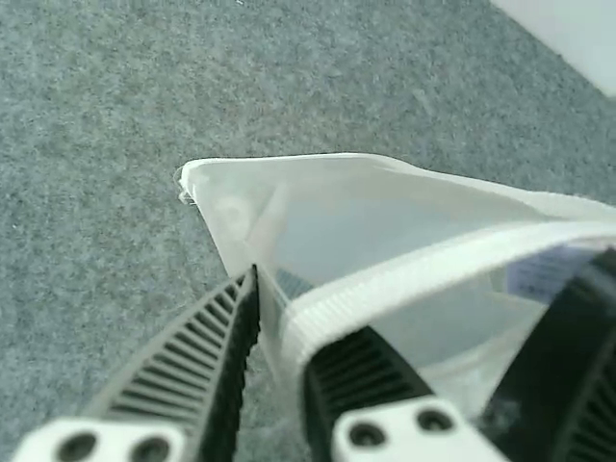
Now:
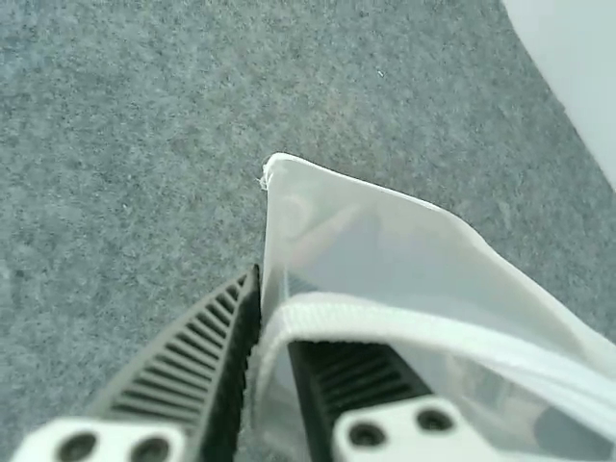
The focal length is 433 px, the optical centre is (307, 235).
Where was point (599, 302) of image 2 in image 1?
[553, 155]
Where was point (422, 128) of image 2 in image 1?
[304, 43]
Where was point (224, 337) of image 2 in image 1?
on the gripper
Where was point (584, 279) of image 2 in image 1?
[531, 138]
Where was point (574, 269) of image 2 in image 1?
[516, 131]
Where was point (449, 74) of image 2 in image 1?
out of view
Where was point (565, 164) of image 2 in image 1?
[473, 28]
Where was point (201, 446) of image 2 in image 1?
on the gripper
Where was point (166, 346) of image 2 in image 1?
on the gripper
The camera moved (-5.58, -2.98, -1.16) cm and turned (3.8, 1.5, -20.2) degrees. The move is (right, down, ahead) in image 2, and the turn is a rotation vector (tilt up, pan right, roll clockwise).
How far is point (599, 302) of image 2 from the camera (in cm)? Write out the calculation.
Same point in image 1: (553, 155)
Lens distortion: small
Without the rotation = (553, 155) rotated by (-3.8, -1.5, 20.2) degrees = (545, 271)
Shift in x = 545 - 599 = -54 px
Pixels from centre = 545 - 307 = 238 px
Depth = (focal length × move right - pixels from centre × move ahead) / shift = (433 × (-5.58) - 238 × (-1.16)) / (-54) = (-2416.14 - (-276.08)) / (-54) = -2140.06 / (-54) = 39.6 cm
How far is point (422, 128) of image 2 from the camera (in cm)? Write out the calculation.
Same point in image 1: (304, 43)
Lens distortion: small
Without the rotation = (304, 43) rotated by (-3.8, -1.5, 20.2) degrees = (353, 85)
Shift in x = 353 - 422 = -69 px
Pixels from centre = 353 - 307 = 46 px
Depth = (focal length × move right - pixels from centre × move ahead) / shift = (433 × (-5.58) - 46 × (-1.16)) / (-69) = (-2416.14 - (-53.36)) / (-69) = -2362.78 / (-69) = 34.2 cm
